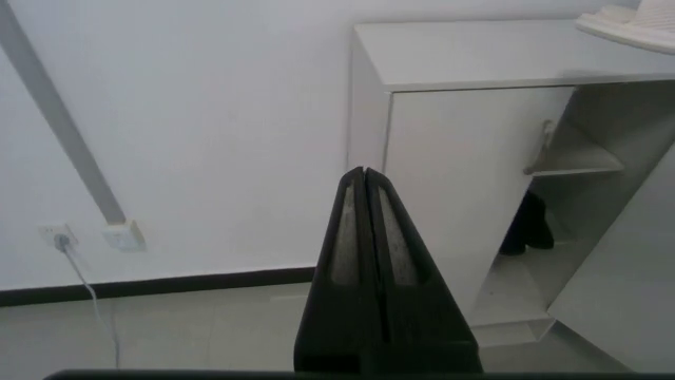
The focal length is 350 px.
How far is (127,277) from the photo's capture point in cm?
104.4

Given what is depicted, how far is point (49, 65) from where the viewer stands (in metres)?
0.647

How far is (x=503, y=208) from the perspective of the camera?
0.600m

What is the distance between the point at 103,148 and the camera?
2.502 ft

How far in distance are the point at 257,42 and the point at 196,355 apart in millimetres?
854

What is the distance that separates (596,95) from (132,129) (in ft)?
3.309

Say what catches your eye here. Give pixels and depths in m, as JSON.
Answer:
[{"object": "shelf", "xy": [571, 160], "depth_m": 0.695}, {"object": "door", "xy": [634, 276], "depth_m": 0.723}]

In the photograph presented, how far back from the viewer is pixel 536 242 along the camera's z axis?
81.1 centimetres

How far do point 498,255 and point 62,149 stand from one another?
3.844ft

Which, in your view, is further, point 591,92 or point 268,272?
point 268,272

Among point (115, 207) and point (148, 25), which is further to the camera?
point (115, 207)

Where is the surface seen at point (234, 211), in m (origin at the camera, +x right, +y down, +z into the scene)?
(-0.271, 0.046, 0.921)

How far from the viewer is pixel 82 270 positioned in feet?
3.314

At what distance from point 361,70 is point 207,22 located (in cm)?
30.2

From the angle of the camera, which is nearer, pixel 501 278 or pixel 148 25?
pixel 148 25

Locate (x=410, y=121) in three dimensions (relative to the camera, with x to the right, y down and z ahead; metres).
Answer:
(0.096, -0.093, 0.447)

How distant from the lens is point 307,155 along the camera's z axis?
83.1cm

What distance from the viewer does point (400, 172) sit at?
500 millimetres
